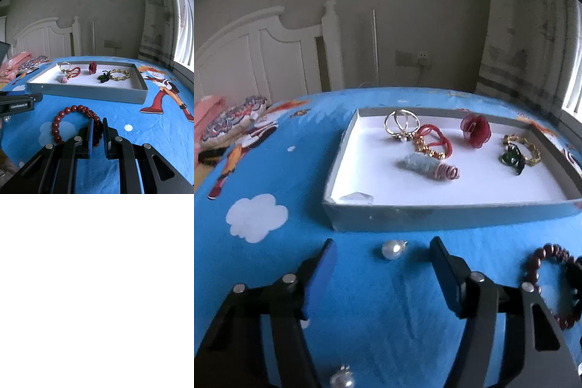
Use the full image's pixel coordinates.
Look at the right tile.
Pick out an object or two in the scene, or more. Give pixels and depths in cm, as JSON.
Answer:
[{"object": "pearl", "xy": [392, 250], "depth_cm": 11.8}]

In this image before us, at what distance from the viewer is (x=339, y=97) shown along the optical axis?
1.209 feet

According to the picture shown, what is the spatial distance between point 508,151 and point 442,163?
0.368 feet

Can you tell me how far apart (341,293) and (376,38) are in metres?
0.908

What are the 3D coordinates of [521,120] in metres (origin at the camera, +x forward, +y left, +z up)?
(0.327, -0.318, 0.177)

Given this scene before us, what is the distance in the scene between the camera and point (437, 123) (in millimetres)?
241

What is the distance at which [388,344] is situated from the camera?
0.082 metres

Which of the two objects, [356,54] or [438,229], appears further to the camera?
[356,54]

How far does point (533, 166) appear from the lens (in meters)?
0.193

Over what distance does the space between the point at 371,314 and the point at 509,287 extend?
0.265ft

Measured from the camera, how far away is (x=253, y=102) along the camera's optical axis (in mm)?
550

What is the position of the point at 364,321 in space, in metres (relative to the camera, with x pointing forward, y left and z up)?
(0.093, 0.014, -0.078)

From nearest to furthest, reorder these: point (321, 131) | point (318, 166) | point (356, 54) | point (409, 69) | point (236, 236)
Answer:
point (236, 236) < point (318, 166) < point (321, 131) < point (356, 54) < point (409, 69)

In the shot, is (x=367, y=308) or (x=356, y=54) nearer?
(x=367, y=308)

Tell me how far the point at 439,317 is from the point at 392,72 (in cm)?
95.6

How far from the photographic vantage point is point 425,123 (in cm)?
24.2

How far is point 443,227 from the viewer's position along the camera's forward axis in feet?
0.436

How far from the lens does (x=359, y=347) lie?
80mm
